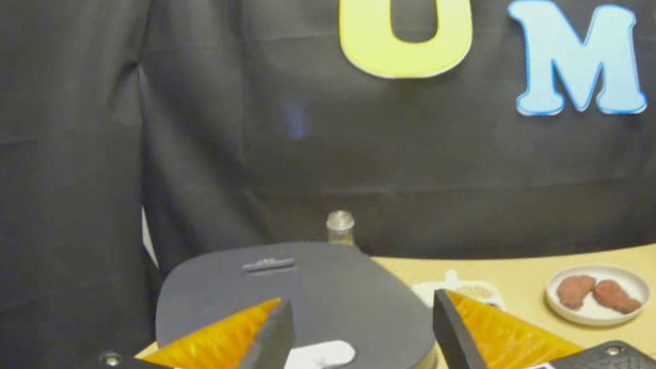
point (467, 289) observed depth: 0.561 m
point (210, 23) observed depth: 0.768 m
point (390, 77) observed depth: 0.699 m
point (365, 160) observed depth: 0.771 m
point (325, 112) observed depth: 0.761 m
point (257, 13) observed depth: 0.741 m
